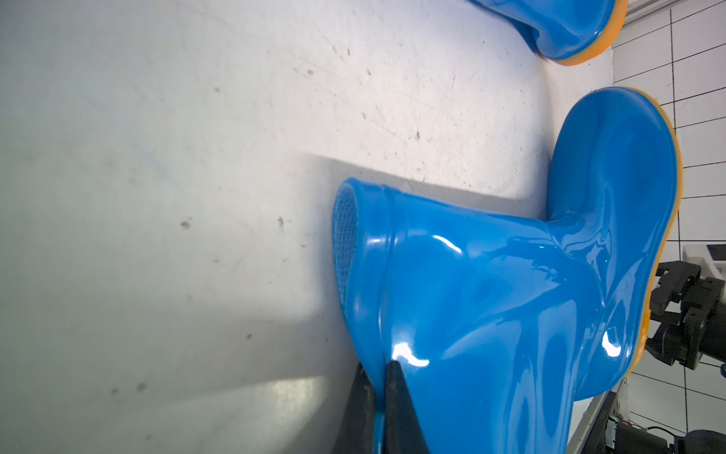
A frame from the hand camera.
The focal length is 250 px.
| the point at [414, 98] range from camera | 11.5 centimetres |
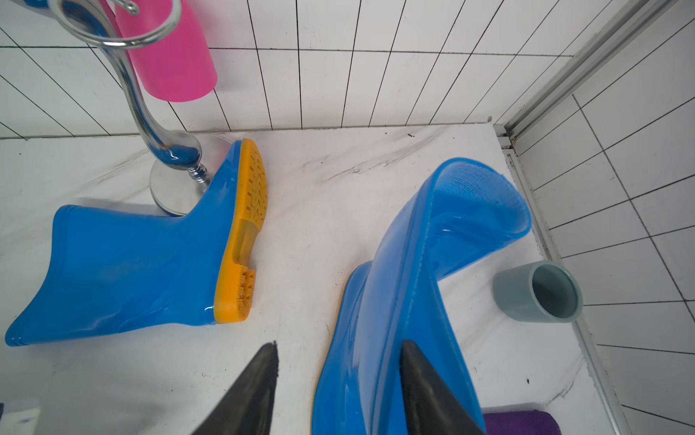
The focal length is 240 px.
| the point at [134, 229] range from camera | 33.5 centimetres |
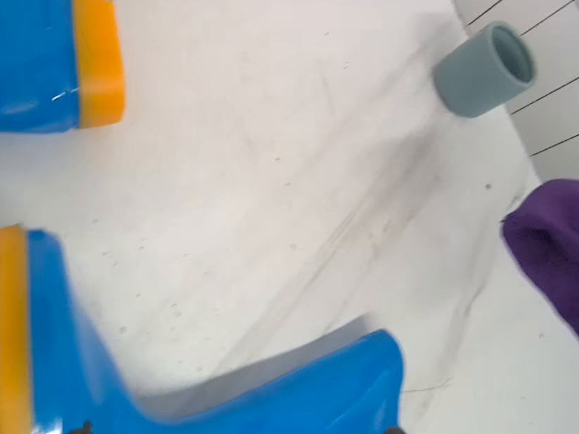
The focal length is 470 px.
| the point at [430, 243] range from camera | 48.6 centimetres |
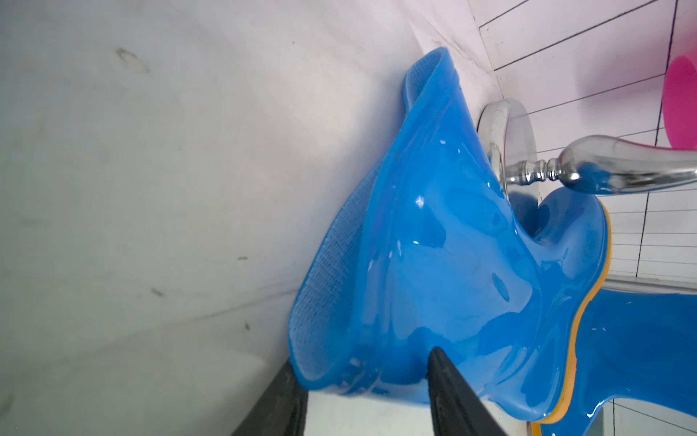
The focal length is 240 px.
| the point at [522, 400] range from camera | 18.7 centimetres |
